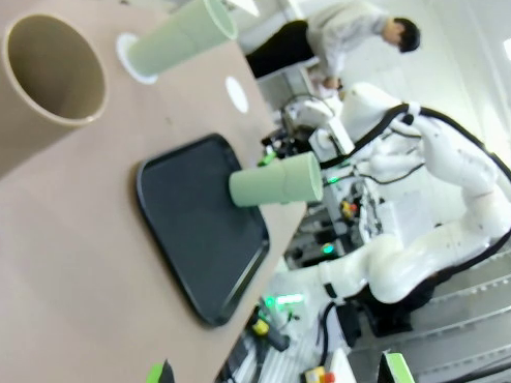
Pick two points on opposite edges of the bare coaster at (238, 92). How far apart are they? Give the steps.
Actual size ≈ 10.2 cm
Edges: (228, 76), (246, 112)
Size in the image = √((246 - 228)² + (112 - 76)²) = 40 px
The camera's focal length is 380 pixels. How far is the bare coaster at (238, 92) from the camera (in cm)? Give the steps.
Depth = focal length × actual size / size in the image = 380 × 10.2 / 40 = 96.9 cm
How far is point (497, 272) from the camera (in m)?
3.80
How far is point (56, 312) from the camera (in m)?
0.32
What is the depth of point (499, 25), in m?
2.67
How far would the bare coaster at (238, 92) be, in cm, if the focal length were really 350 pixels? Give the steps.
Depth = focal length × actual size / size in the image = 350 × 10.2 / 40 = 89.2 cm
